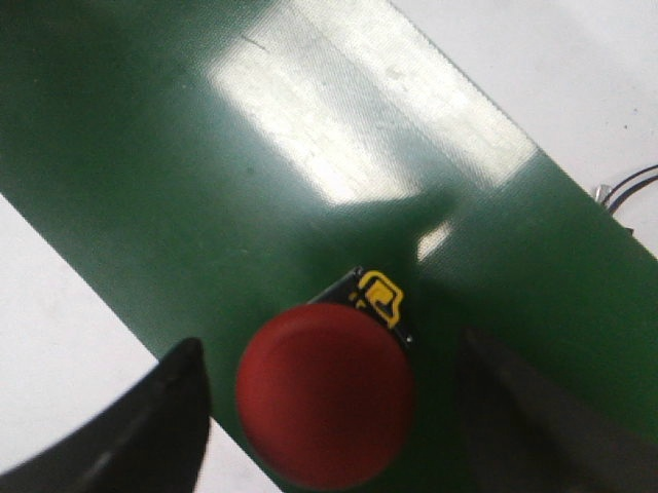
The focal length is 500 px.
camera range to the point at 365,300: 17.1 cm
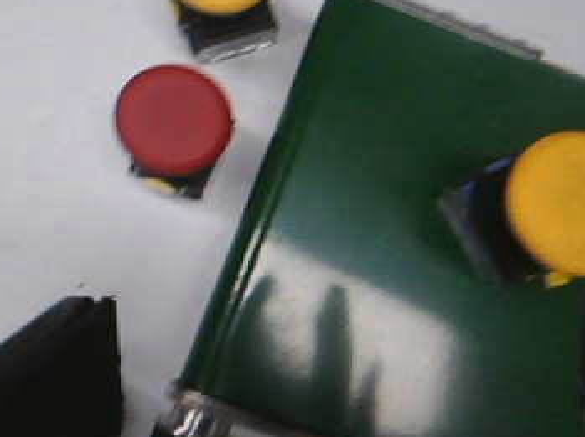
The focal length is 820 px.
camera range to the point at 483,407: 27.5 cm
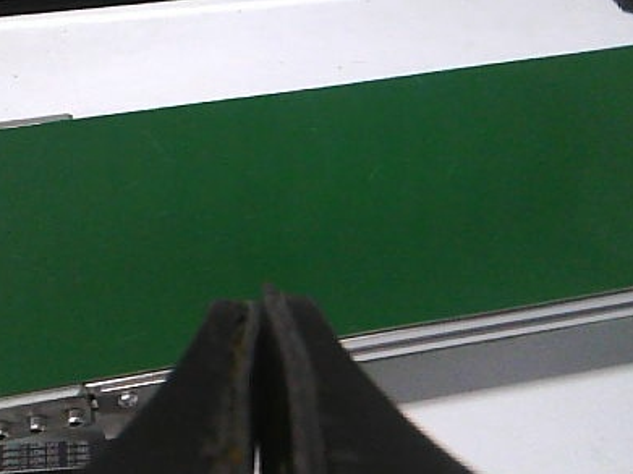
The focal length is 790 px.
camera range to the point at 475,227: 37.1 cm
